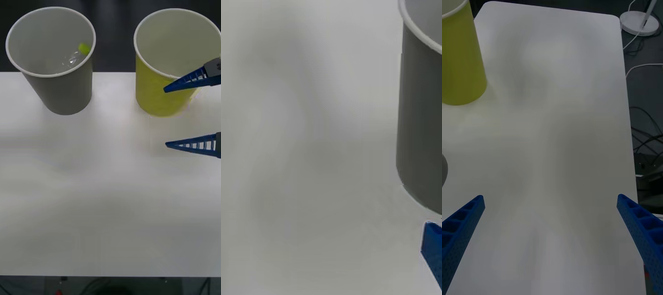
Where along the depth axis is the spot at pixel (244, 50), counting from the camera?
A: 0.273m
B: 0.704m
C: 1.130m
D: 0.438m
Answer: B: 0.704m
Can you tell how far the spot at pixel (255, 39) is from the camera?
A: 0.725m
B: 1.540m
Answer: A: 0.725m
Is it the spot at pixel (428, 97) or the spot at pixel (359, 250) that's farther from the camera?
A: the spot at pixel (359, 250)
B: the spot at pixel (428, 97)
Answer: A: the spot at pixel (359, 250)
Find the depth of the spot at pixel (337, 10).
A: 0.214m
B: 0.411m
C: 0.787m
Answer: C: 0.787m
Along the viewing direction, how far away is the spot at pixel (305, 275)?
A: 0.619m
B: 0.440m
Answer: B: 0.440m
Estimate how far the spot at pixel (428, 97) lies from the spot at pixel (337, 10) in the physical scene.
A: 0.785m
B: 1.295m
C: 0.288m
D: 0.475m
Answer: D: 0.475m
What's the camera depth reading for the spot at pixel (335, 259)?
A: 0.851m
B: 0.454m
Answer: B: 0.454m
